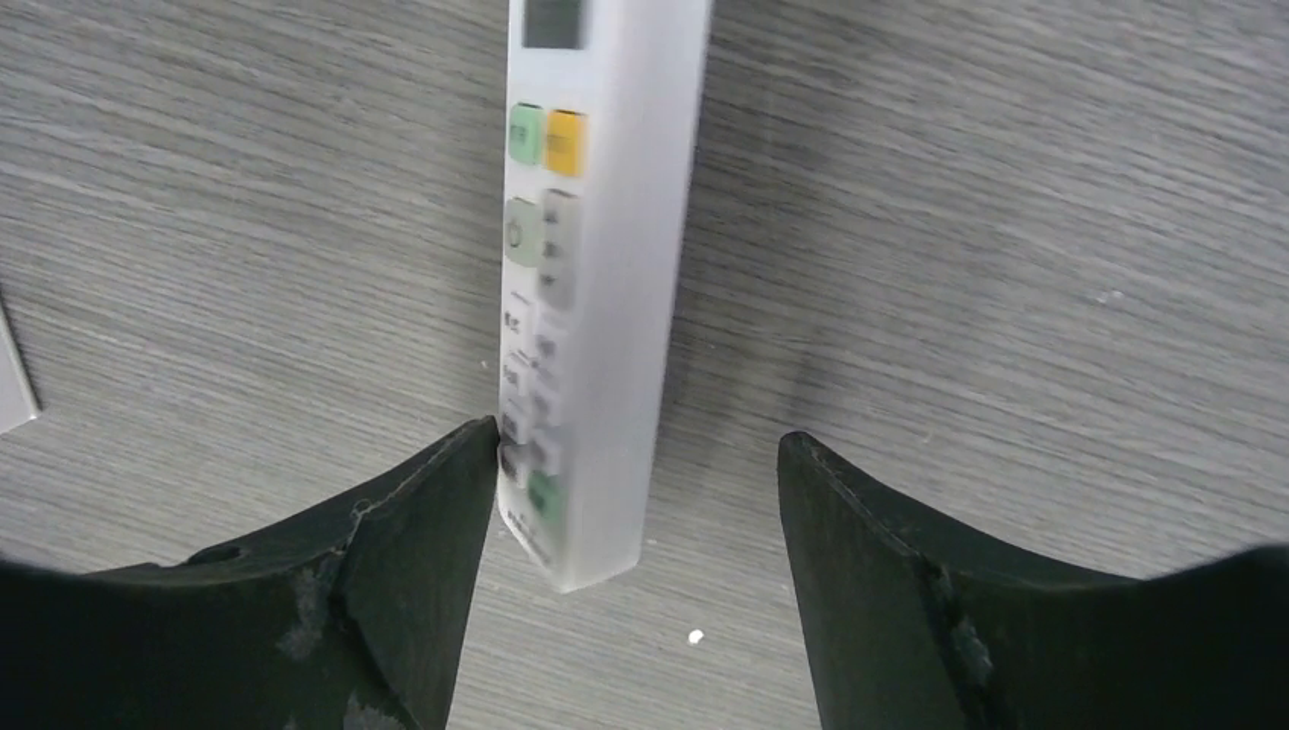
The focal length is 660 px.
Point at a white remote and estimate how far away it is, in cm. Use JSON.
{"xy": [605, 53], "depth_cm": 9.4}
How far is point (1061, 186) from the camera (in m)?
0.132
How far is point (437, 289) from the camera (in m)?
0.154
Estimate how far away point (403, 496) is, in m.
0.097
